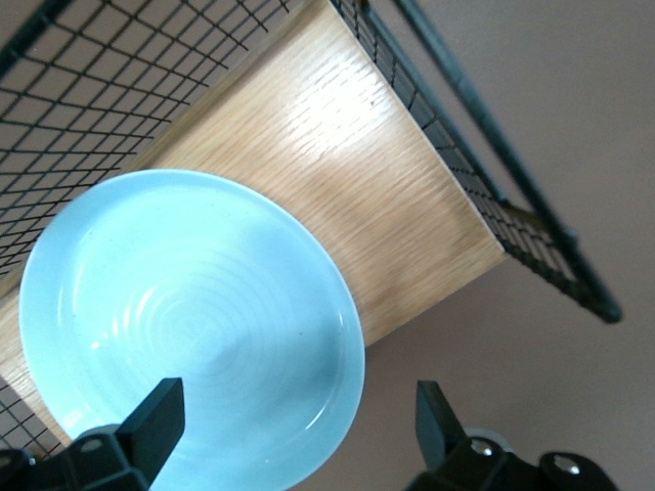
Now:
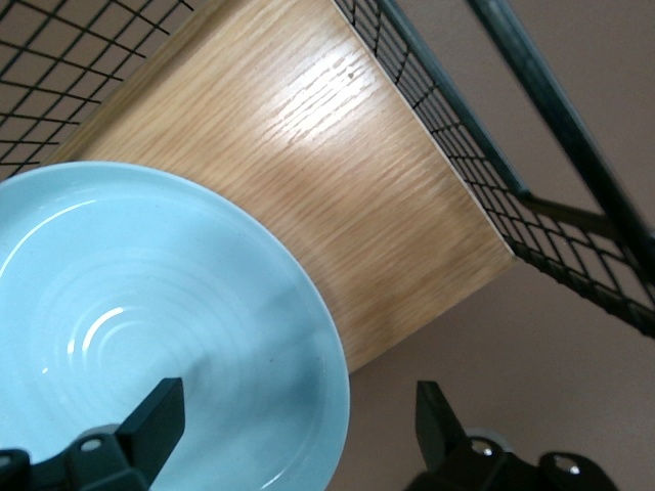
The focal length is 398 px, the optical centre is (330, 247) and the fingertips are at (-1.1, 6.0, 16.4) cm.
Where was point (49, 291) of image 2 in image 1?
[123, 271]
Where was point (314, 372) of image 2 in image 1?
[335, 347]
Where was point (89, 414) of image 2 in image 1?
[149, 375]
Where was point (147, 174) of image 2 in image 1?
[208, 179]
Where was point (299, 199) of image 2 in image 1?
[327, 202]
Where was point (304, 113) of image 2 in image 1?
[333, 132]
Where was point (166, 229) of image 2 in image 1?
[219, 223]
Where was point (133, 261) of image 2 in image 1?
[191, 249]
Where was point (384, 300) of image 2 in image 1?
[395, 286]
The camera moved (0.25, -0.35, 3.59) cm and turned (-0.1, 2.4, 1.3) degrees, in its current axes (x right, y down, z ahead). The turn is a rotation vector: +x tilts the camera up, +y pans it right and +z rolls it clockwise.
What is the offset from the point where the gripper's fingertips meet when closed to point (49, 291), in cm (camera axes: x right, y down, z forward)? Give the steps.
In image 1: (123, 271)
Lens distortion: small
With the camera's turn undone = (123, 271) rotated by (0.1, -2.4, -1.3) degrees = (102, 276)
Shift in x = 102 - 49 = 53 px
Pixels from centre = 102 - 330 = -228 px
Depth = (focal length × move right - pixels from centre × move ahead) / shift = (398 × 0.25 - (-228) × 3.59) / 53 = (99.5 - (-818.52)) / 53 = 918.02 / 53 = 17.3 cm
Right of the camera ≈ -12.4 cm
Down from the camera ≈ 1.9 cm
From the fingertips = (right, down, depth) - fingertips = (-12.4, 1.9, 17.3) - (-1.1, 6.0, 16.4) = (-11.3, -4.1, 0.9) cm
Between the fingers? no
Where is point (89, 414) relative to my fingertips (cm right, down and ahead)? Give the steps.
In image 1: (149, 375)
Lens distortion: small
With the camera's turn undone = (149, 375) rotated by (0.1, -2.4, -1.3) degrees = (132, 381)
Shift in x = 132 - 89 = 43 px
Pixels from centre = 132 - 330 = -198 px
Depth = (focal length × move right - pixels from centre × move ahead) / shift = (398 × 0.25 - (-198) × 3.59) / 43 = (99.5 - (-710.82)) / 43 = 810.32 / 43 = 18.8 cm
Right of the camera ≈ -11.5 cm
Down from the camera ≈ 8.0 cm
From the fingertips = (right, down, depth) - fingertips = (-11.5, 8.0, 18.8) - (-1.1, 6.0, 16.4) = (-10.4, 2.0, 2.4) cm
Between the fingers? no
